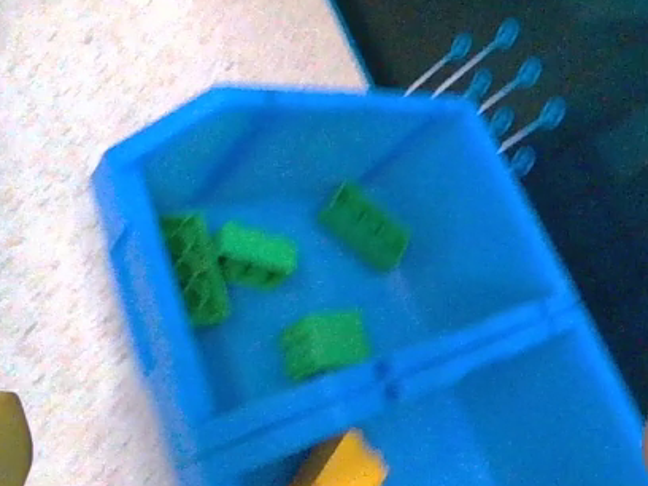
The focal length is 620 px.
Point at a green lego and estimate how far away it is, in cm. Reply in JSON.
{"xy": [350, 216], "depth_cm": 42.9}
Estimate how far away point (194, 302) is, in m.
0.335
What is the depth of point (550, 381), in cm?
37.2
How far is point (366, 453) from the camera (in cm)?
33.1
